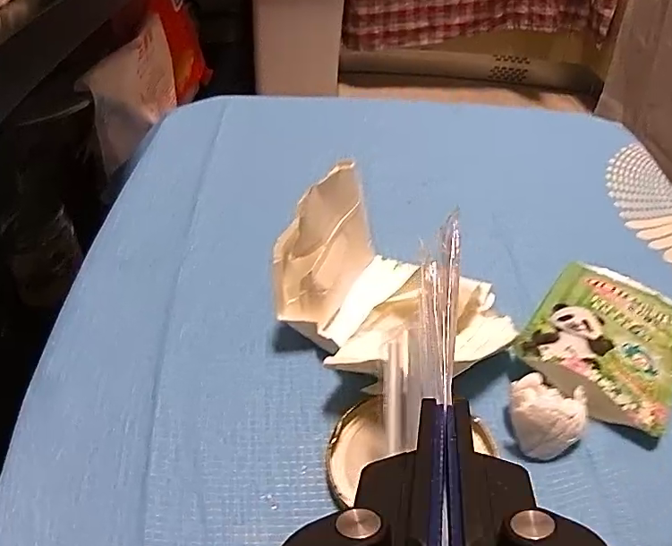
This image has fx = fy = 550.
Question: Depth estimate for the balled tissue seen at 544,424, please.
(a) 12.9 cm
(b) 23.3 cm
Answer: b

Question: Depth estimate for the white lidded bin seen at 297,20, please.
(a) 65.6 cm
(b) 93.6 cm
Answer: b

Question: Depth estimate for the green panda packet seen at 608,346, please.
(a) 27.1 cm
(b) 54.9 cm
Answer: a

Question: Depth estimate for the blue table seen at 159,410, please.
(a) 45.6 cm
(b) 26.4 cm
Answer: b

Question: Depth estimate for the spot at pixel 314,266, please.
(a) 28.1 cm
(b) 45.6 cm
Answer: a

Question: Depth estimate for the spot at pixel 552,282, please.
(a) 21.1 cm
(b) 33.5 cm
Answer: b

